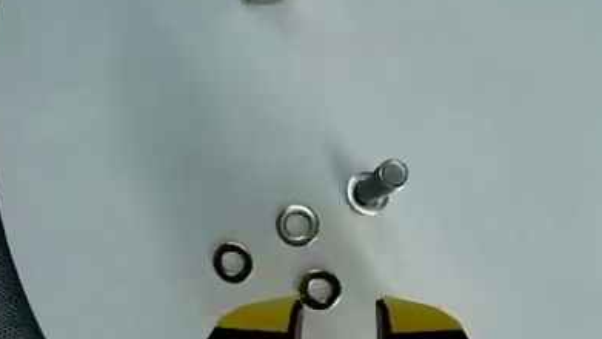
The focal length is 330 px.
**Before I do anything, I need to know how wide the small steel washer at <294, 210> is. Use metres.**
The span of the small steel washer at <294, 210> from edge to edge is 0.020m.

